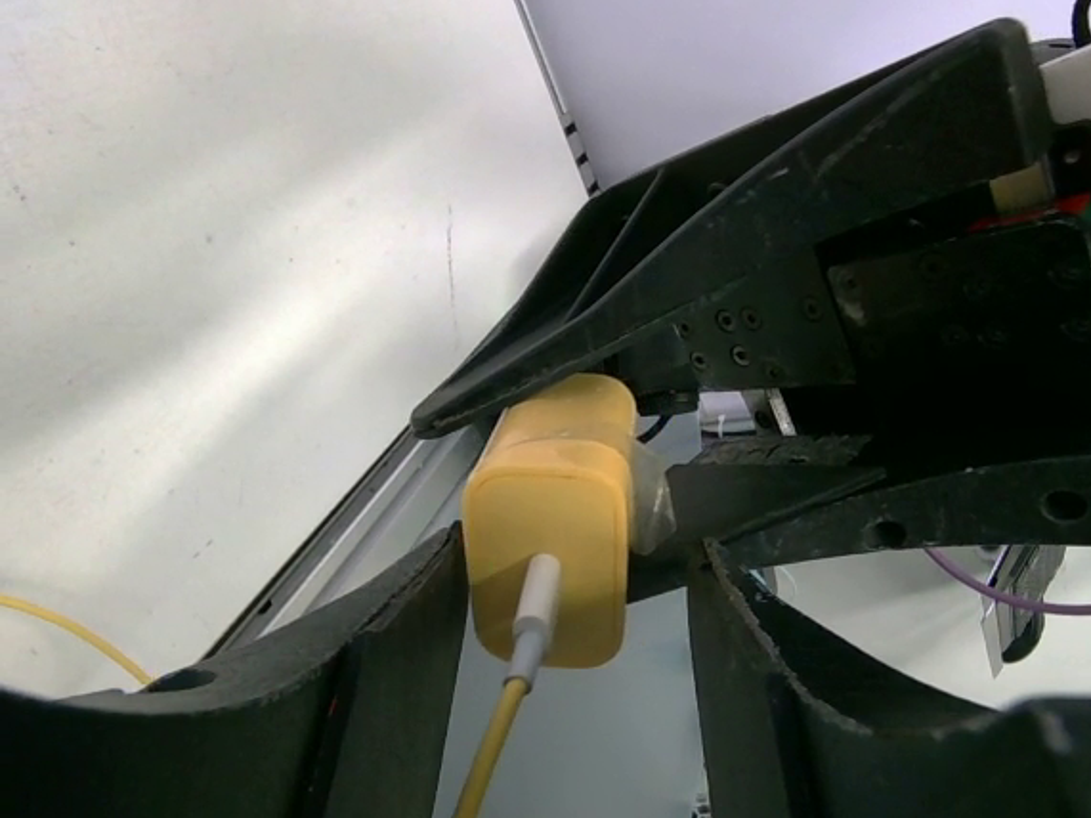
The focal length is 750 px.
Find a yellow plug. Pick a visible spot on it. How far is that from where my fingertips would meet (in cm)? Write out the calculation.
Where the fingertips would meet: at (578, 549), depth ~ 14.9 cm
Yellow plug: at (549, 488), depth ~ 12.3 cm
Ahead = object depth - fingertip depth = 12.3 - 14.9 = -2.6 cm
Right of the fingertips ~ -0.4 cm
Down from the fingertips ~ -1.3 cm
Total distance = sqrt(ahead**2 + right**2 + down**2) = sqrt((-2.6)**2 + (-0.4)**2 + (-1.3)**2) = 2.9 cm
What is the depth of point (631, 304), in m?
0.140
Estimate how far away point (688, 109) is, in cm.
70.0
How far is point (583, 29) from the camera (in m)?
0.683
